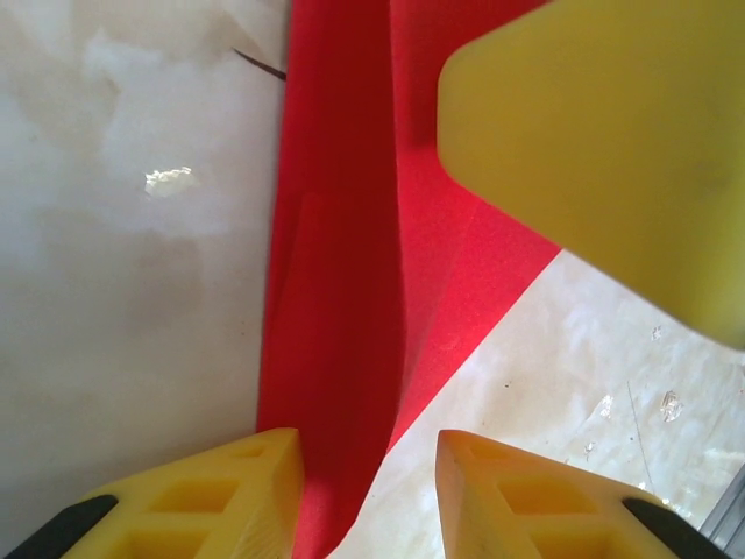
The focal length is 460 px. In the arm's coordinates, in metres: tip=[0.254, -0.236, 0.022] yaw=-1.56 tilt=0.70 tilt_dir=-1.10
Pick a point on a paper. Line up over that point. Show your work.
Paper: pixel (338, 291)
Spot straight below the gripper: (368, 450)
Offset right in the picture ≈ -0.006 m
Offset up in the picture ≈ 0.033 m
Picture right, in the arm's axes = (cos(yaw), sin(yaw)) = (cos(-1.56), sin(-1.56)) = (0.011, -1.000)
Picture up, in the arm's axes = (-sin(yaw), cos(yaw)) = (1.000, 0.011)
Move = offset right × picture right + offset up × picture up = -0.006 × (0.011, -1.000) + 0.033 × (1.000, 0.011) = (0.033, 0.006) m
Goal = tip + move = (0.254, -0.236) + (0.033, 0.006) = (0.287, -0.230) m
Length of the move = √(0.033² + 0.006²) = 0.034 m
Lined up already (within 0.02 m)? 0.034 ≥ 0.02, so no
